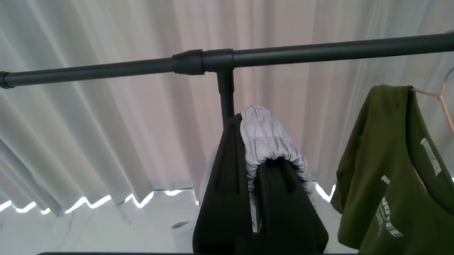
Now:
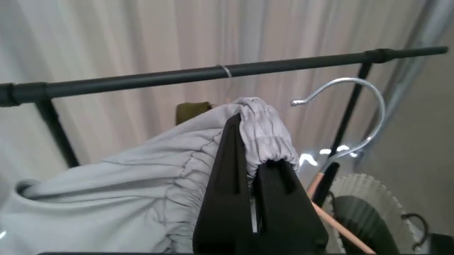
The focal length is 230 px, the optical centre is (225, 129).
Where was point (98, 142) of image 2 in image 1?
[213, 129]
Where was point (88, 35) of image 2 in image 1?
[224, 21]
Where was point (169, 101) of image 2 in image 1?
[289, 94]
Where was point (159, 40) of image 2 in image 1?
[293, 26]
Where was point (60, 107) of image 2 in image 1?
[187, 91]
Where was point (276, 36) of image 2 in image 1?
[444, 18]
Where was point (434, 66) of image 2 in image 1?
out of view
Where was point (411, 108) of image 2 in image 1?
out of view
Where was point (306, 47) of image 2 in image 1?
out of view
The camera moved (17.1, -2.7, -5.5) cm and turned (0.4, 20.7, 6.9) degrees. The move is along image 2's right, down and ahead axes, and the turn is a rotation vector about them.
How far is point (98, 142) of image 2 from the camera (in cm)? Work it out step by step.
Match in image 1: (213, 129)
Lens distortion: small
With the camera's turn undone = (213, 129) rotated by (-0.4, -20.7, -6.9) degrees = (125, 138)
Parallax in x = 125 − 98 = 27 px
Pixels from centre = 125 − 225 = -100 px
Depth = (focal length × move right − pixels from centre × move ahead) / parallax = (230 × 17.1 − (-100) × (-5.5)) / 27 = (3933 − 550) / 27 = 3383 / 27 = 125.3 cm
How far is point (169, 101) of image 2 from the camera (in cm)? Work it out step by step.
Match in image 1: (289, 94)
Lens distortion: small
With the camera's turn undone = (289, 94) rotated by (-0.4, -20.7, -6.9) degrees = (200, 94)
Parallax in x = 200 − 169 = 31 px
Pixels from centre = 200 − 225 = -25 px
Depth = (focal length × move right − pixels from centre × move ahead) / parallax = (230 × 17.1 − (-25) × (-5.5)) / 31 = (3933 − 137.5) / 31 = 3795.5 / 31 = 122.4 cm
